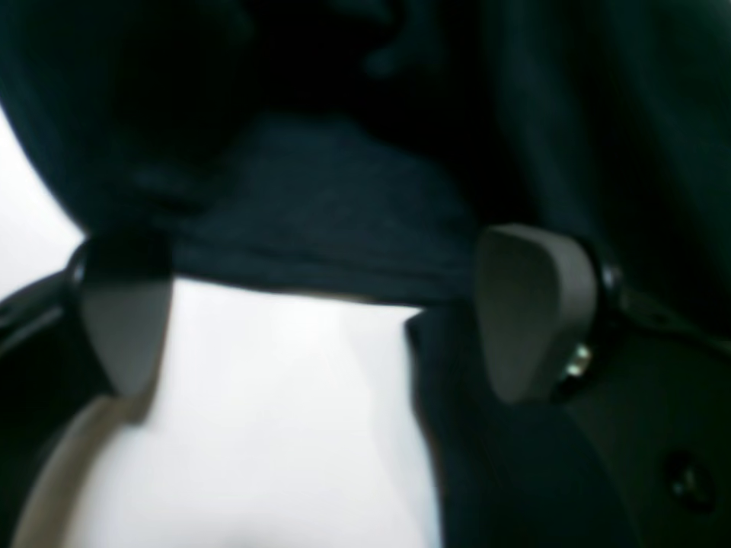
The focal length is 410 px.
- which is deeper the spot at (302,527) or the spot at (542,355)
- the spot at (302,527)
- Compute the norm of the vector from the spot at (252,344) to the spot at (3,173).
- 82 millimetres
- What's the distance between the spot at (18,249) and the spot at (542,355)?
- 128 millimetres
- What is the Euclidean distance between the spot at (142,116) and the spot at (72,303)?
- 80 millimetres
